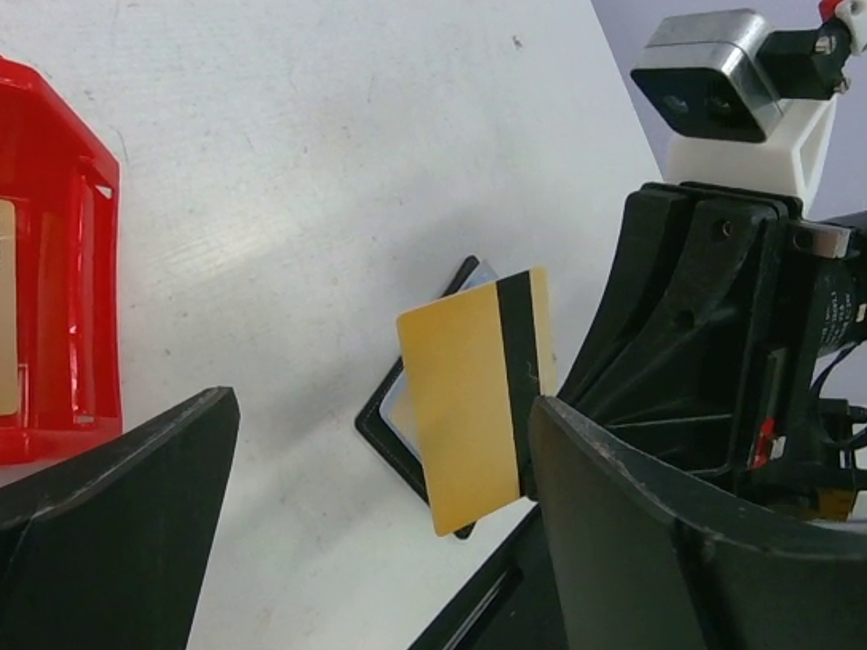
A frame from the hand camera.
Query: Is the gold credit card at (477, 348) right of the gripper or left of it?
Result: right
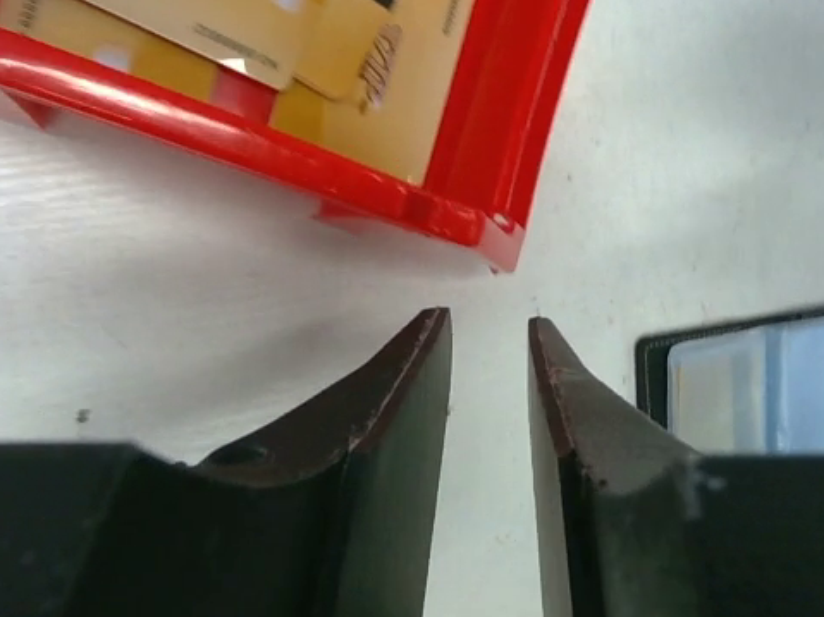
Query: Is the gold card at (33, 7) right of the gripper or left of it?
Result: left
